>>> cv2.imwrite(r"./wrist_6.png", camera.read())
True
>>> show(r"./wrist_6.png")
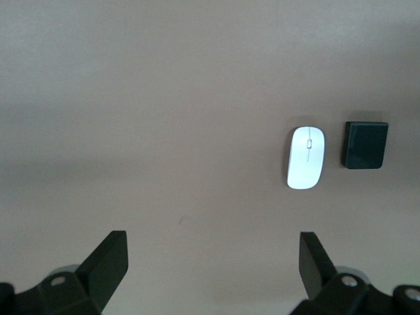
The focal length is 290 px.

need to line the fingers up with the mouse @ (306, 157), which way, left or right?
Right

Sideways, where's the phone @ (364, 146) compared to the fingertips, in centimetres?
24.4 centimeters to the right

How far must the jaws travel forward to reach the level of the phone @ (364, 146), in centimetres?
Approximately 35.6 centimeters

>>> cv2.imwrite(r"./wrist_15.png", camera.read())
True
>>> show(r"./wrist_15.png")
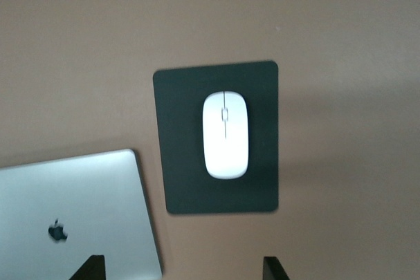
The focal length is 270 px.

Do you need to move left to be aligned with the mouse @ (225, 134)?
No

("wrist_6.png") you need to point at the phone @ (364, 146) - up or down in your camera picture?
Up

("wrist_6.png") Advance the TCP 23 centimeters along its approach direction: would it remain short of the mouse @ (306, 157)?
Yes

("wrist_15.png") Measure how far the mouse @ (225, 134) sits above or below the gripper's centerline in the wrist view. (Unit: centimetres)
8.9 centimeters up

